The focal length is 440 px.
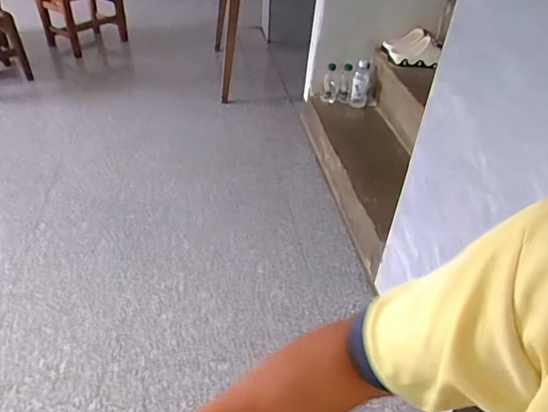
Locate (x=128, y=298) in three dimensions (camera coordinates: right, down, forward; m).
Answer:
(-0.390, 0.246, 1.186)

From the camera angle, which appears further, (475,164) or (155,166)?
(155,166)

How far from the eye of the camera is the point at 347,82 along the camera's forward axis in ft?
6.144

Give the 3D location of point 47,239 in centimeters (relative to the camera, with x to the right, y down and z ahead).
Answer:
(-68.6, 10.2, 134.2)

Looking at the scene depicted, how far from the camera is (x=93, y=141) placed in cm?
183.0

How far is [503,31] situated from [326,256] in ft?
2.837

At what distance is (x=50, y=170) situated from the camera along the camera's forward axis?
1640 mm

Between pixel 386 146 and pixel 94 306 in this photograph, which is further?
pixel 386 146

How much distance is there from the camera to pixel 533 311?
0.248 metres

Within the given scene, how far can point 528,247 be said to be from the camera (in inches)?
9.88

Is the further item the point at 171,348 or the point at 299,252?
the point at 299,252

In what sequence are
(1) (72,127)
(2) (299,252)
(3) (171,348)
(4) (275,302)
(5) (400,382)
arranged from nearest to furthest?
(5) (400,382) → (3) (171,348) → (4) (275,302) → (2) (299,252) → (1) (72,127)

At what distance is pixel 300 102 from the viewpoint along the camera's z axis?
214.6 cm

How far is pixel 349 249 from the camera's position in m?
1.353

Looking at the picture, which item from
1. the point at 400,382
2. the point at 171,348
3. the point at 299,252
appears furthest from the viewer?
the point at 299,252

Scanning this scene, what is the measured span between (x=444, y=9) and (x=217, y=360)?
1633 mm

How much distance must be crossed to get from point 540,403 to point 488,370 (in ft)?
0.134

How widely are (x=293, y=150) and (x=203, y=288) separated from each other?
0.764 metres

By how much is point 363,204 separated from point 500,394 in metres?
0.983

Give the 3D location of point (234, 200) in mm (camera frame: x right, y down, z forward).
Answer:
(-133, -19, 1510)

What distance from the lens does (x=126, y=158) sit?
1.748 m

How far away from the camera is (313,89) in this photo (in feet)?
6.096

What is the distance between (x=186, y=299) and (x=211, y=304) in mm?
67
